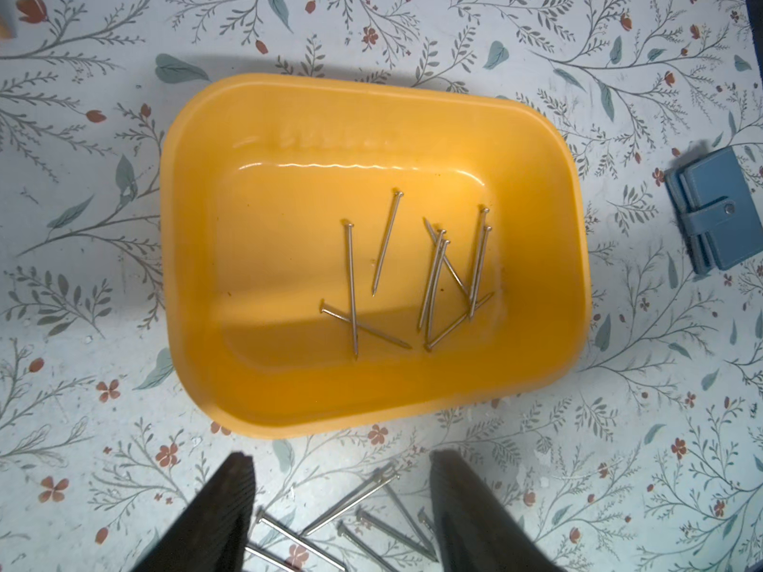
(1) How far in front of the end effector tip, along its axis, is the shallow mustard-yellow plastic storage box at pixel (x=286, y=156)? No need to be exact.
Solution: 17 cm
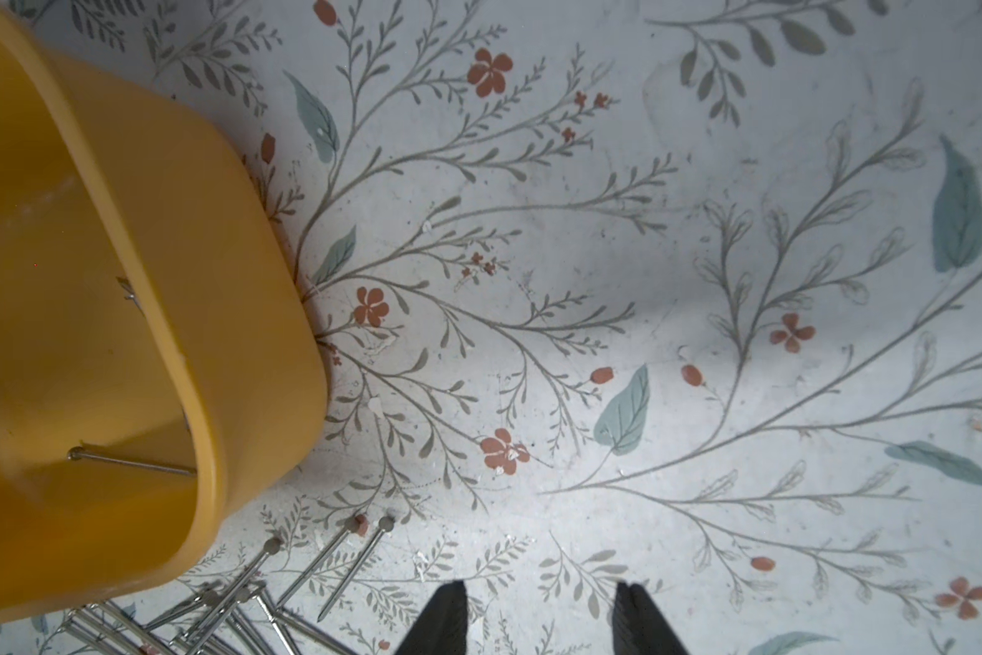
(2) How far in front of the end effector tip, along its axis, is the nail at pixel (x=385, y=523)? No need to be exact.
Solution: 7 cm
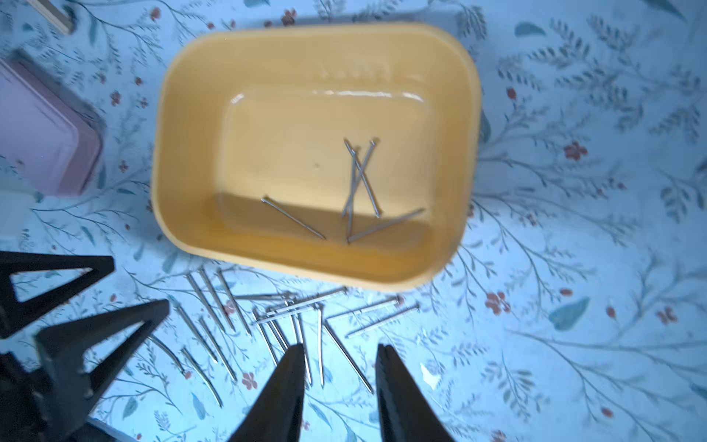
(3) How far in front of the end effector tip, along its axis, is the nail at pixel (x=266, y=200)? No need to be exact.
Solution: 17 cm
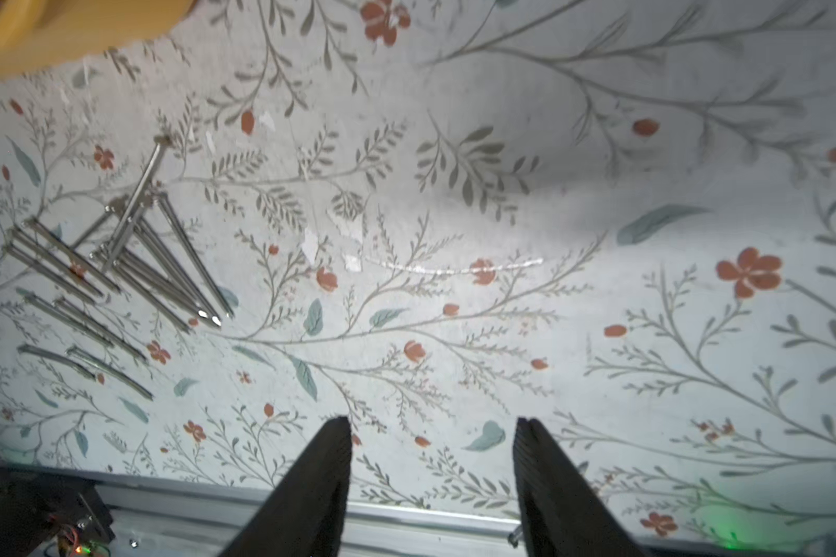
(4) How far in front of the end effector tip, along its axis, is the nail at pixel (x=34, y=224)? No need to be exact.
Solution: 15 cm
